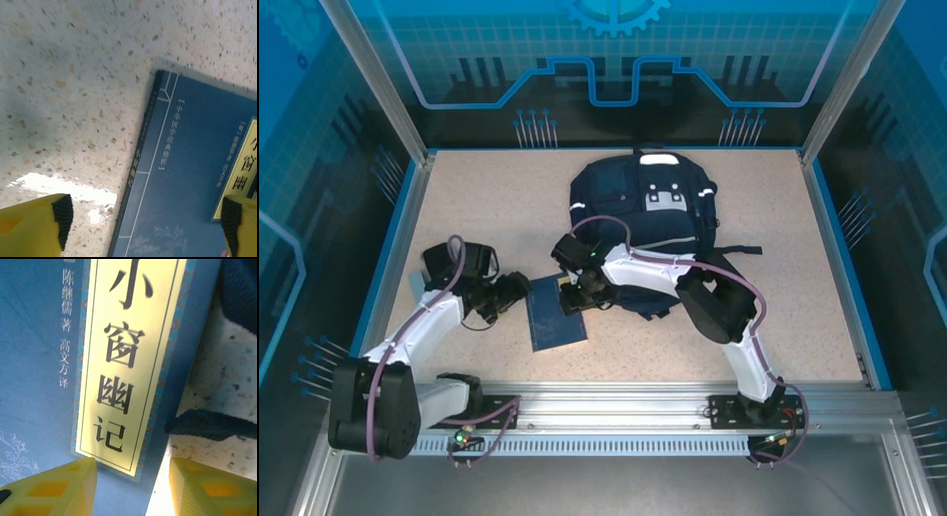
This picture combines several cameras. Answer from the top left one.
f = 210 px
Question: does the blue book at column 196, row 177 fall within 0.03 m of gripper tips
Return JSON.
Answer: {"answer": false}

